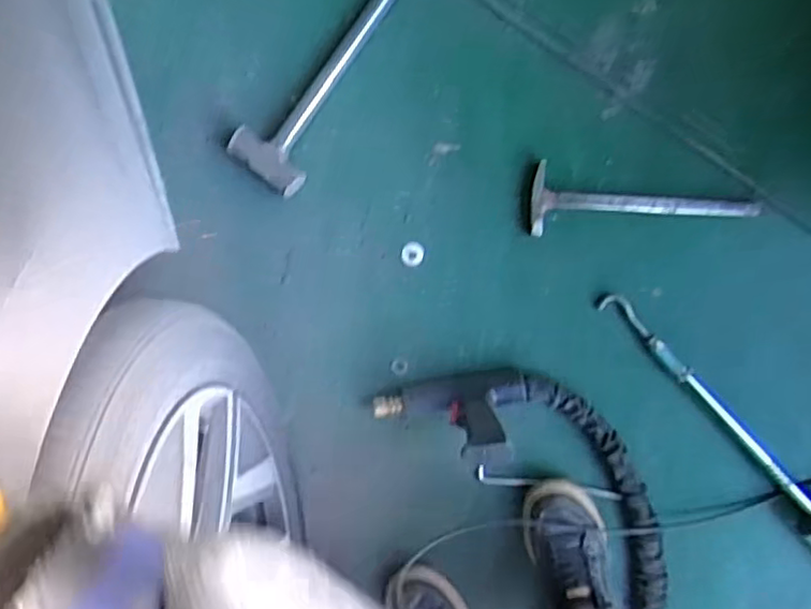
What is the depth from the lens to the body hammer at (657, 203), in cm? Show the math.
Edges: (528, 224), (758, 203)
Actual span across the view ~ 30.7 cm
Apparent span = sqrt((758 - 528)**2 + (224 - 203)**2) = 231 px
Focal length ~ 700 px
Depth = focal length * actual span / apparent span = 700 * 30.7 / 231 = 93.0 cm
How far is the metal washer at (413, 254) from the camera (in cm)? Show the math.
Edges: (412, 241), (412, 267)
Actual span across the view ~ 3.7 cm
Apparent span = 267 - 241 = 26 px
Depth = focal length * actual span / apparent span = 700 * 3.7 / 26 = 99.6 cm
